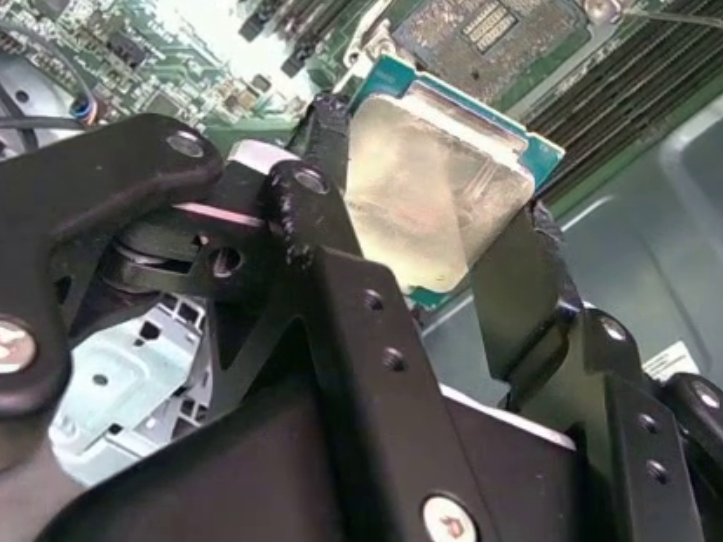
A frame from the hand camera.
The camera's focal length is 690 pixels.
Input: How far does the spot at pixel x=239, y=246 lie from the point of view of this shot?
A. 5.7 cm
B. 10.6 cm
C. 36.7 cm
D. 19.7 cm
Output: B.
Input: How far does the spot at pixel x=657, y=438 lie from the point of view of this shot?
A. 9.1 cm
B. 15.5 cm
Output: A.
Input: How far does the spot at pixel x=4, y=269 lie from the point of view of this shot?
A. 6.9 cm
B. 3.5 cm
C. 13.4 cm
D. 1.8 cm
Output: A.
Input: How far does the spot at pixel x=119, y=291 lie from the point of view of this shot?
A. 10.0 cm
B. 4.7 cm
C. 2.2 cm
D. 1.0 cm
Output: A.
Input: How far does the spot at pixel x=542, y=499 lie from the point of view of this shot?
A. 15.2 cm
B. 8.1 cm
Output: B.
